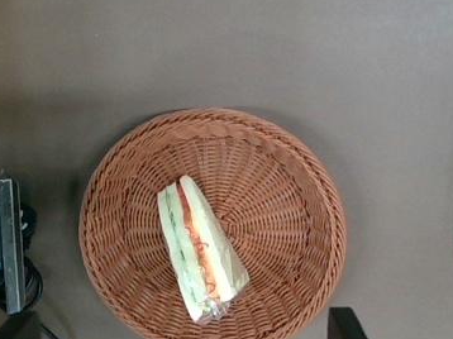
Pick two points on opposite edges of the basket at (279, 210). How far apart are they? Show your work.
Real span ~ 29.2 cm
Opposite edges: (79, 232), (344, 232)
Span in the image = 344 - 79 = 265 px
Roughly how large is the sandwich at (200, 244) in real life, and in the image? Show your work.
Real span ~ 15.1 cm
Opposite edges: (177, 180), (225, 312)
Span in the image = sqrt((225 - 177)**2 + (312 - 180)**2) = 140 px
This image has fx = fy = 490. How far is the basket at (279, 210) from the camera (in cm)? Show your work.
Depth = focal length * real span / span in the image = 490 * 29.2 / 265 = 54.0 cm
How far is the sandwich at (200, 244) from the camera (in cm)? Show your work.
Depth = focal length * real span / span in the image = 490 * 15.1 / 140 = 52.9 cm
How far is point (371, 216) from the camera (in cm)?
58.7
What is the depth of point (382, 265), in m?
0.601
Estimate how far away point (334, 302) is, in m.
0.615
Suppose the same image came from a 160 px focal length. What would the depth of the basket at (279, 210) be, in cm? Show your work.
Depth = focal length * real span / span in the image = 160 * 29.2 / 265 = 17.6 cm
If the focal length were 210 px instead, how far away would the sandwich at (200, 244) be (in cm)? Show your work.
Depth = focal length * real span / span in the image = 210 * 15.1 / 140 = 22.6 cm
